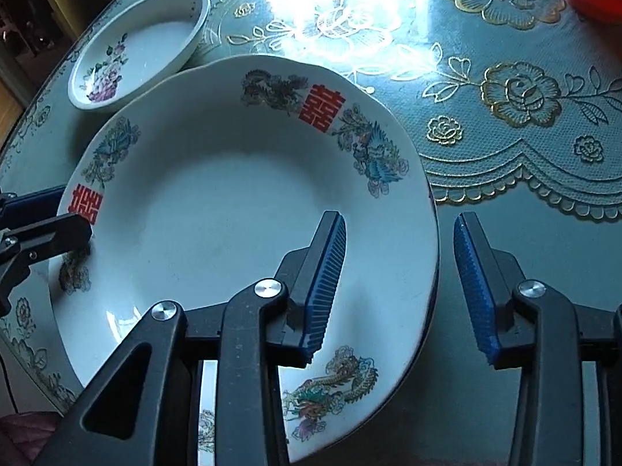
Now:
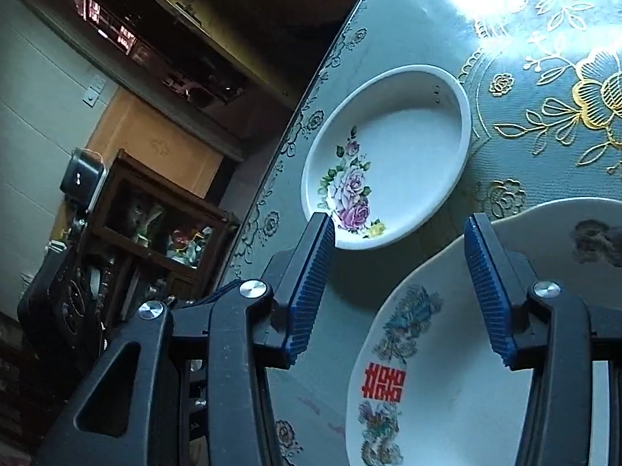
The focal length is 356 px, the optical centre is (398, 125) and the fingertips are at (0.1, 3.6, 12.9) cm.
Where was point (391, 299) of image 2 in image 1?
[103, 129]
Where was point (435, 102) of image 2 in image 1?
[189, 16]
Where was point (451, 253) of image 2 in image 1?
[153, 95]
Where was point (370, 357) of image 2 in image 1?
[79, 178]
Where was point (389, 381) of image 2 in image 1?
[89, 203]
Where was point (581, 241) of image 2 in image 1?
[248, 87]
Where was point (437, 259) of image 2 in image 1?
[142, 98]
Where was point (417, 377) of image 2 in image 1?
[110, 202]
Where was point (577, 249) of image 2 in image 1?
[245, 94]
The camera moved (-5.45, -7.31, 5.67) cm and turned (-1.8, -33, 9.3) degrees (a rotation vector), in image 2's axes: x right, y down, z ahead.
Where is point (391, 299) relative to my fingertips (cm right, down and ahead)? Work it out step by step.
Same point in image 1: (103, 129)
Lens distortion: large, but it mostly cancels out here
Without the rotation = (103, 129) rotated by (1.8, 33, -9.3) degrees = (358, 140)
Parallax in y = 140 − 299 = -159 px
Pixels from centre = 140 − 125 = 15 px
Depth = (focal length × move down − pixels from centre × move ahead) / parallax = (356 × (-7.31) − 15 × 5.67) / (-159) = (-2602.36 − 85.05) / (-159) = -2687.41 / (-159) = 16.9 cm
Right of the camera ≈ -0.4 cm
Down from the camera ≈ 9.0 cm
From the fingertips = (right, down, depth) − fingertips = (-0.4, 9.0, 16.9) − (0.1, 3.6, 12.9) = (-0.5, 5.4, 4.0) cm
Is that point where the fingertips would close? no
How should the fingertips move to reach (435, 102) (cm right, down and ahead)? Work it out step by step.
Same point in image 1: (189, 16)
Lens distortion: too large to triangulate
Depth by eye ≈ 27.3 cm
Right of the camera = (x − centre x) × depth / focal length = (435 − 398) × 27.3 / 356 = 2.8 cm
Down from the camera = (y − centre y) × depth / focal length = (102 − 125) × 27.3 / 356 = -1.8 cm
From the fingertips = (right, down, depth) − fingertips = (2.8, -1.8, 27.3) − (0.1, 3.6, 12.9) = (2.7, -5.4, 14.4) cm
Is that point where the fingertips would close? no
